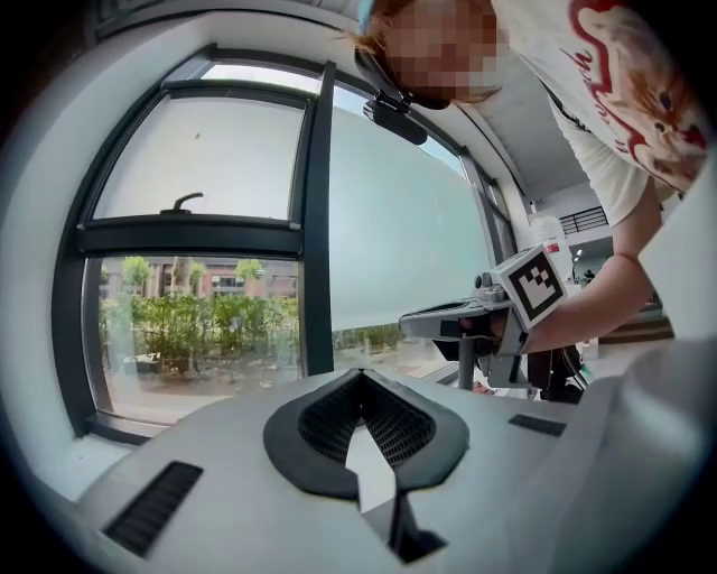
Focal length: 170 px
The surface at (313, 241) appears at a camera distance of 49 centimetres.
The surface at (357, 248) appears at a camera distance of 68 centimetres.
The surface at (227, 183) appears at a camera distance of 42 centimetres.
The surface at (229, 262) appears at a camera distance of 45 centimetres.
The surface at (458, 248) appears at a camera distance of 109 centimetres.
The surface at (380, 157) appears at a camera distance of 83 centimetres.
